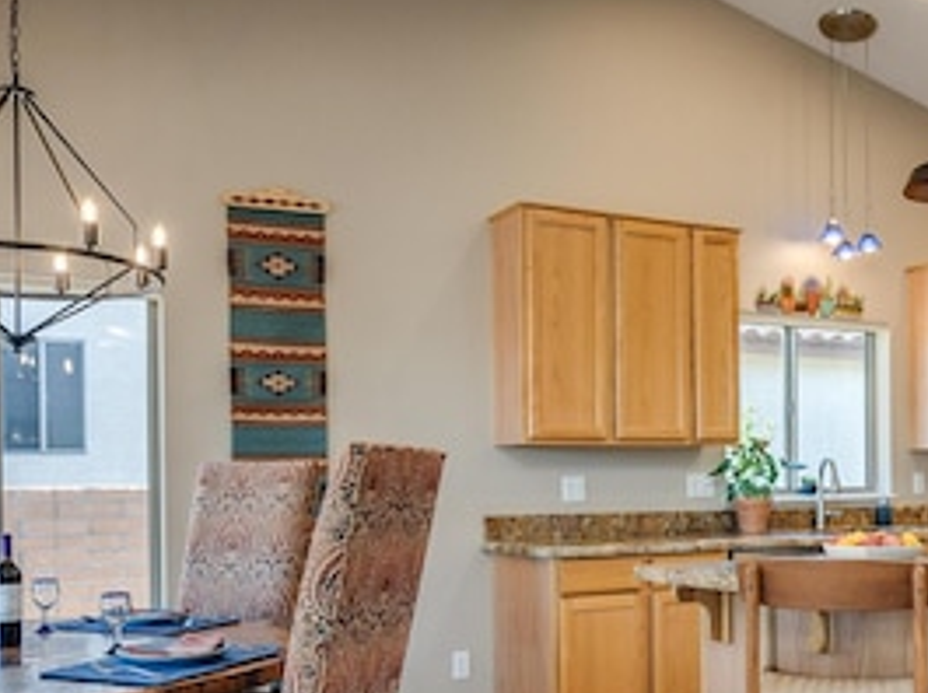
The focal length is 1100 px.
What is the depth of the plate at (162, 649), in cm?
237.5
